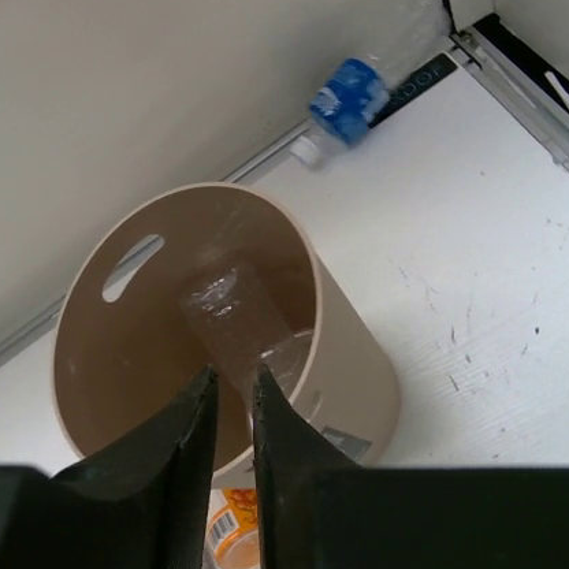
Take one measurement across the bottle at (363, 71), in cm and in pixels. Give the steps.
Physical size ≈ 5.7 cm
Endpoints: (348, 59), (389, 93)
Size in pixels = √((389 − 348)² + (93 − 59)²) = 53 px
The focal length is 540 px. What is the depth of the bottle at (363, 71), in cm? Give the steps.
Depth = focal length × physical size / size in pixels = 540 × 5.7 / 53 = 58.1 cm
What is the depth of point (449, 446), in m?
0.455
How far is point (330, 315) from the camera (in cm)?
28.9
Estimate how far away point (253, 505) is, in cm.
45.5
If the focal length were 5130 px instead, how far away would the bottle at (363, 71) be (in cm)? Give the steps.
Depth = focal length × physical size / size in pixels = 5130 × 5.7 / 53 = 551.7 cm
